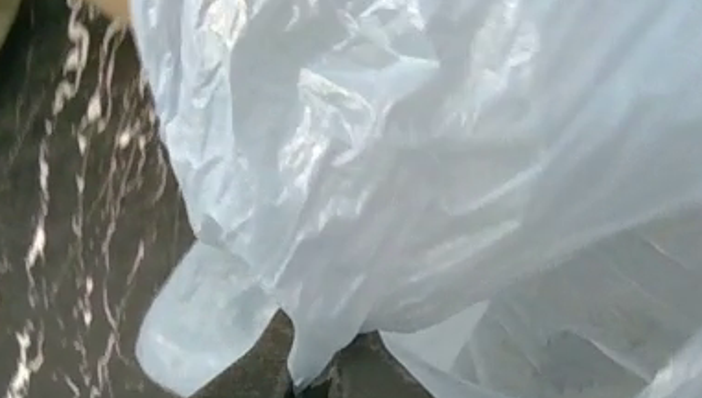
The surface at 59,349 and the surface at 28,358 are 2.7 centimeters apart.
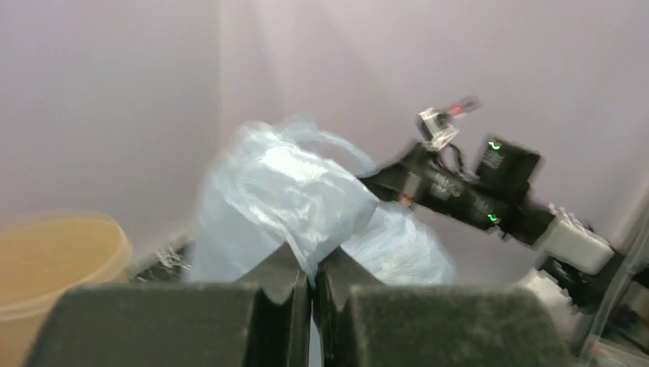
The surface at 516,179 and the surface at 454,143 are 34.8 centimeters apart.
